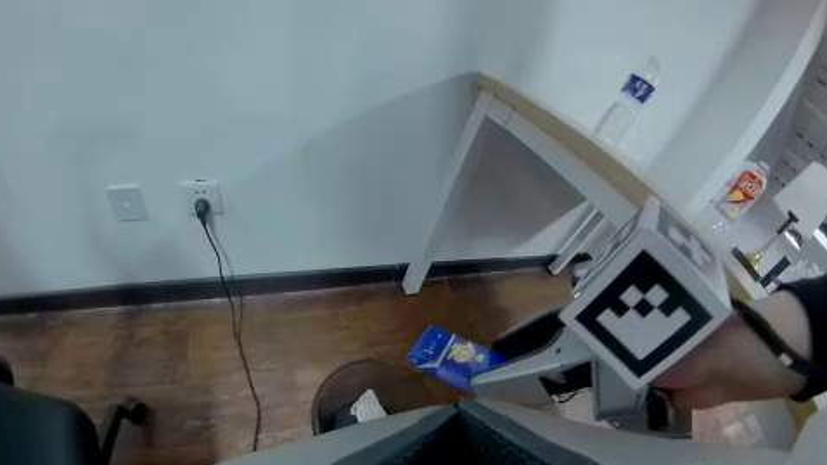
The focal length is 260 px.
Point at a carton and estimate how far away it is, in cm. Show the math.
Location: (452, 351)
Endpoints: (445, 380), (466, 339)
Apparent span = sqrt((466 - 445)^2 + (380 - 339)^2) = 46 px
Actual span: about 4.3 cm
Depth = focal length * actual span / apparent span = 260 * 4.3 / 46 = 24.3 cm
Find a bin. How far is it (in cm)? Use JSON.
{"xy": [350, 394], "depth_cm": 64.1}
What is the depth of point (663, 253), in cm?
10.3
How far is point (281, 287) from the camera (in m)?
0.727
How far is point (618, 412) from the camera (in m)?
0.134
